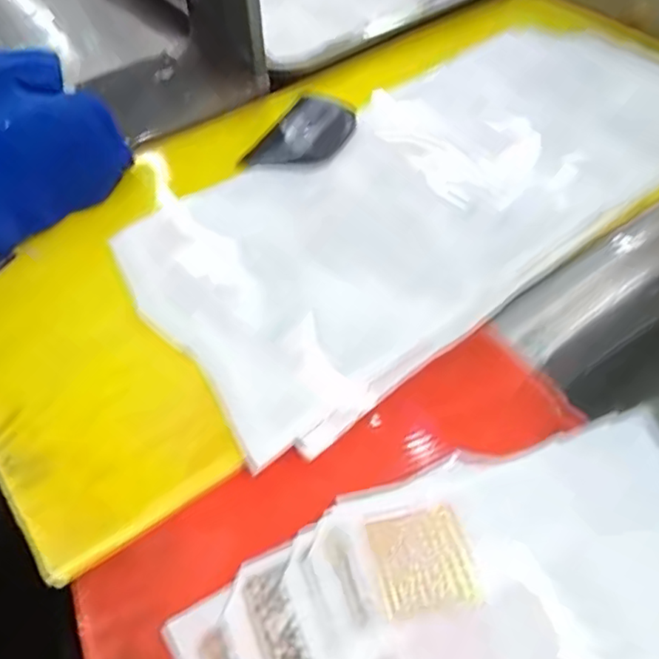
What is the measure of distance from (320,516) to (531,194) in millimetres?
258

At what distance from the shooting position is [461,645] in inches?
8.29

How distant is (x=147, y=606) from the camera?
0.718 ft

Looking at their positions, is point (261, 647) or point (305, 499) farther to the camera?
point (305, 499)

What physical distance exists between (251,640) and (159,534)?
5.5 cm

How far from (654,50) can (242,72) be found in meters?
0.313

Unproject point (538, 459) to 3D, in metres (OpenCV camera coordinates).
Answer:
(0.085, 0.053, 0.249)

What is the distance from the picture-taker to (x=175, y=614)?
8.49 inches

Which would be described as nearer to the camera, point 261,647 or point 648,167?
point 261,647

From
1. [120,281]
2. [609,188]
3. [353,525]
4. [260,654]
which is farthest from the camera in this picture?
[609,188]

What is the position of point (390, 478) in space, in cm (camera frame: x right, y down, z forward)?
(2.4, 6.1, 24.5)

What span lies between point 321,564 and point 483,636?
0.061m

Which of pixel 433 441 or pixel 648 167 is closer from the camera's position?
pixel 433 441

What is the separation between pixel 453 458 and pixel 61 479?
16.5cm

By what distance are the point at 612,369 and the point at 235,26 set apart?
347 millimetres

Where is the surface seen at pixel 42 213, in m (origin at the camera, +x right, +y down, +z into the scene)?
(-0.167, -0.067, 0.330)

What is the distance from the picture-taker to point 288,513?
0.776 feet

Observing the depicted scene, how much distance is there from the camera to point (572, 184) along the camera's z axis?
38.1cm

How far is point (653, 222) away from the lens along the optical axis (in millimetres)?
349

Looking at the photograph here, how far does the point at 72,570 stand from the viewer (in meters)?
0.221

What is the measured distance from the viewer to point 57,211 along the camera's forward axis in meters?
0.336

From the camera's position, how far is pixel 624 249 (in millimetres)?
336

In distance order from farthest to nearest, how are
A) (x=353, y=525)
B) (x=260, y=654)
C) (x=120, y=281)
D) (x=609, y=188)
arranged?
(x=609, y=188)
(x=120, y=281)
(x=353, y=525)
(x=260, y=654)
